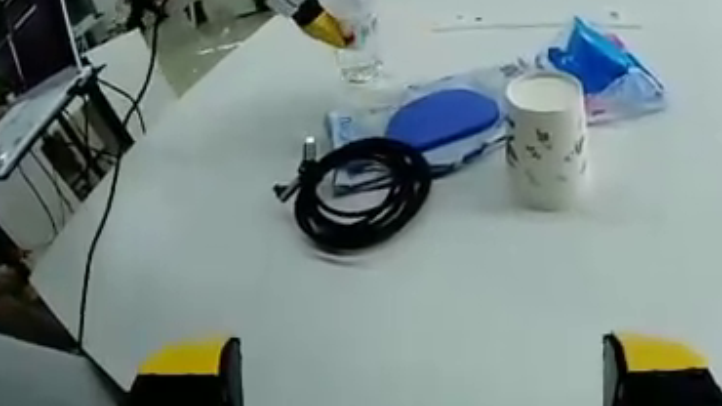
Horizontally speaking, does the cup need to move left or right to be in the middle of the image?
Left.
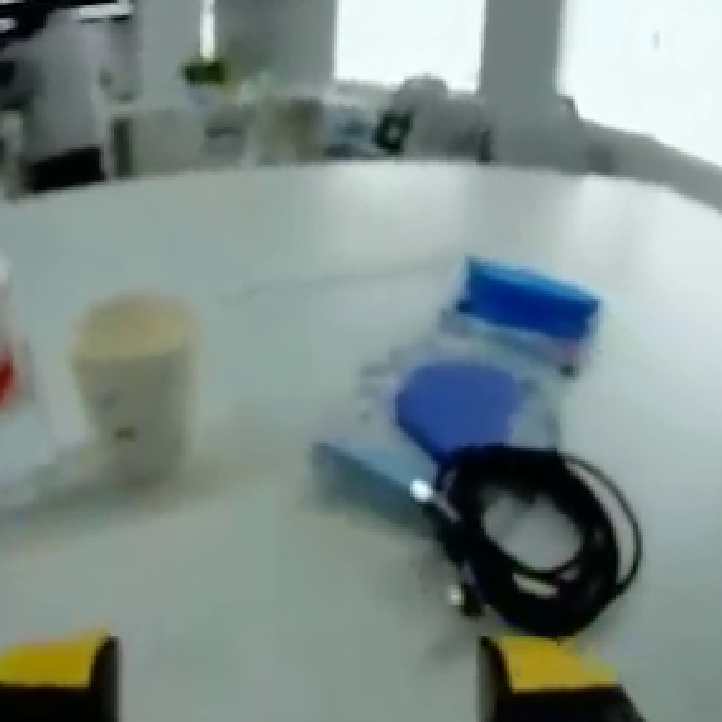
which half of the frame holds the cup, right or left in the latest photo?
Left.
